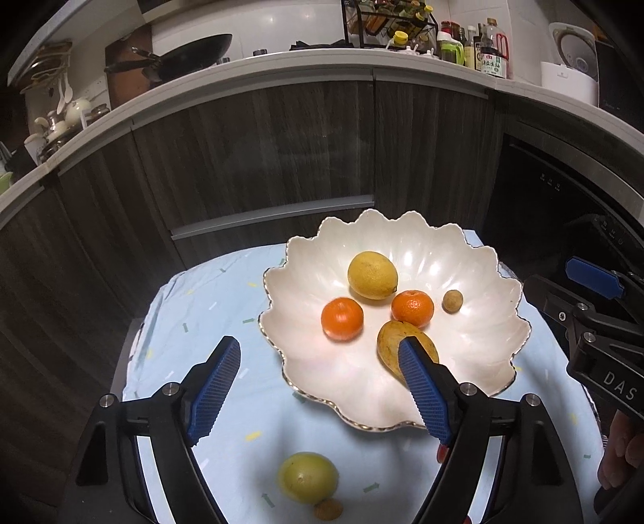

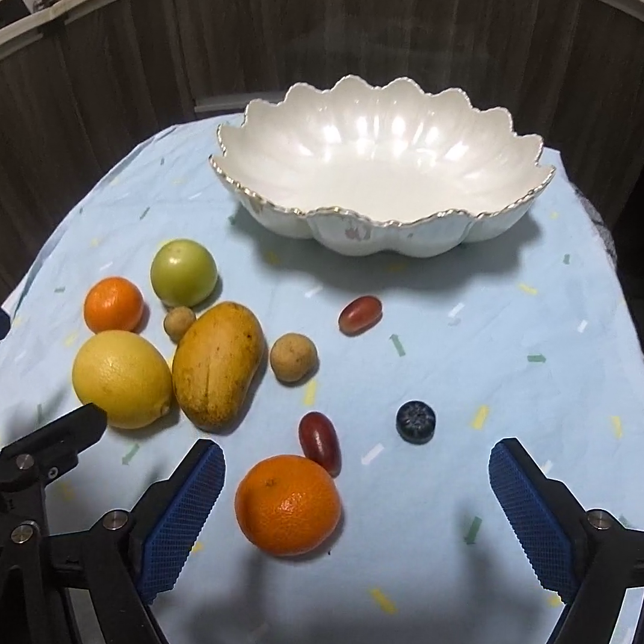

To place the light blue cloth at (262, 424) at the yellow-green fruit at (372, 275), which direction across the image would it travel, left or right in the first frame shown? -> Right
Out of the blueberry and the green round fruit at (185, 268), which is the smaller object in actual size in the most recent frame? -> The blueberry
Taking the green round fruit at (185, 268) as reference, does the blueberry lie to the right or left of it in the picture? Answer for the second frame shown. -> Right
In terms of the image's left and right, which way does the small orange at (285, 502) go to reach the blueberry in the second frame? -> Right
